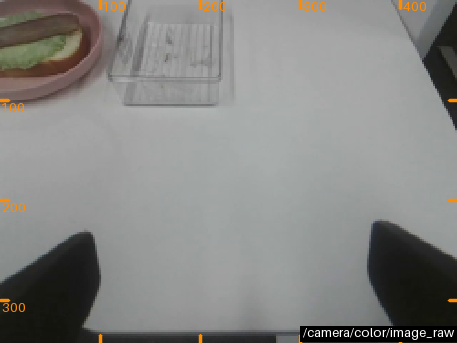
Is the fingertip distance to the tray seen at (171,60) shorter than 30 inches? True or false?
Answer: true
